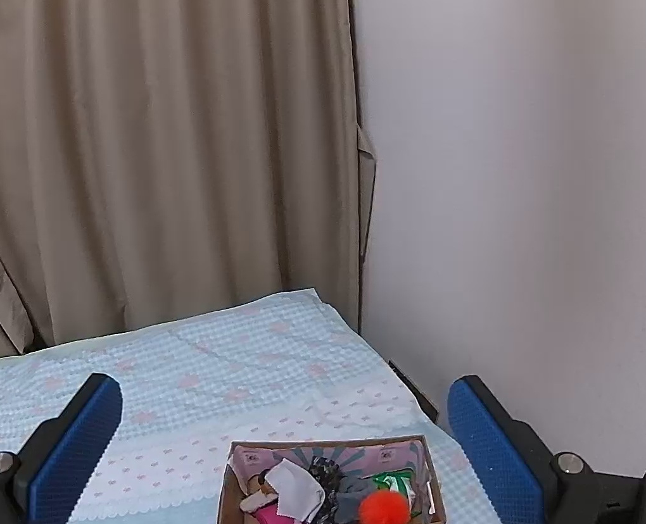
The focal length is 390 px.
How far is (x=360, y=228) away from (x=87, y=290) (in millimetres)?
761

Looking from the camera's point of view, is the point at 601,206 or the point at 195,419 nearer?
the point at 601,206

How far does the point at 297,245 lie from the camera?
1.13 m

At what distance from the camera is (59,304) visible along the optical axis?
0.86 meters

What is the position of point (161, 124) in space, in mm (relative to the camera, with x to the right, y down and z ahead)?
(-379, -331, 831)

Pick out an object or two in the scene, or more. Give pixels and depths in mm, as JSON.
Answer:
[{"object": "beige curtain", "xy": [59, 90], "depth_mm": 704}, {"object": "light blue checked cloth", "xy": [180, 393], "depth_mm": 738}, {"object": "white wall", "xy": [566, 153], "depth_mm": 465}, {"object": "white cloth", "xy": [298, 488], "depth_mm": 482}, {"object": "shallow cardboard box", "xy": [332, 501], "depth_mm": 480}, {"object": "fluffy orange ball", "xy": [384, 511], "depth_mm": 439}]

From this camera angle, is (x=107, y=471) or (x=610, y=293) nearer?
(x=610, y=293)

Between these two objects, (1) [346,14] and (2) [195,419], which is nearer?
(2) [195,419]

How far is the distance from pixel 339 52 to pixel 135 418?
954 mm

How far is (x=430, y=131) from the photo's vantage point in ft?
2.40

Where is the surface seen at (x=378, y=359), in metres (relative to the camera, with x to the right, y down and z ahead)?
(0.126, 0.215, 0.846)

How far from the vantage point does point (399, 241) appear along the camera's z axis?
36.45 inches

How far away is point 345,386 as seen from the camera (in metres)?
0.77

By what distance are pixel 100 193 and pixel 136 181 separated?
0.348ft

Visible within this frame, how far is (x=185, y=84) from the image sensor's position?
79.7cm

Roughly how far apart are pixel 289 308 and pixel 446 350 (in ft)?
1.30

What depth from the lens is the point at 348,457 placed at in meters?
0.55

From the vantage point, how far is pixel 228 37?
0.81 meters
